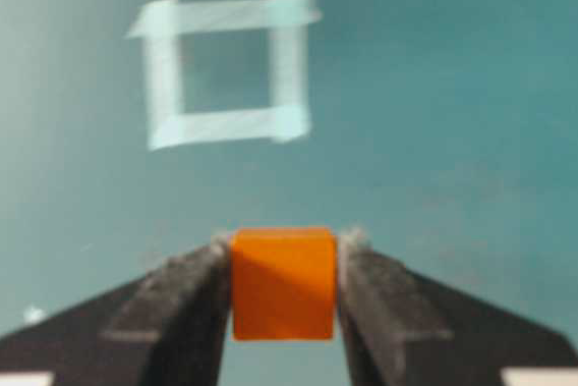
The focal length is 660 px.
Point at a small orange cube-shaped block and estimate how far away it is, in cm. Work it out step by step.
Pixel: (283, 283)
Opposite edges: (283, 229), (285, 340)
Size in pixels = sqrt((285 - 283)^2 + (340 - 229)^2) = 111 px
True size: about 2.6 cm
Distance from the camera = focal length * true size / size in pixels = 660 * 2.6 / 111 = 15.5 cm
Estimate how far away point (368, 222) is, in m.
0.29
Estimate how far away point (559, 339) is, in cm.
9.0
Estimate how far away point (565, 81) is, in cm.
28.5
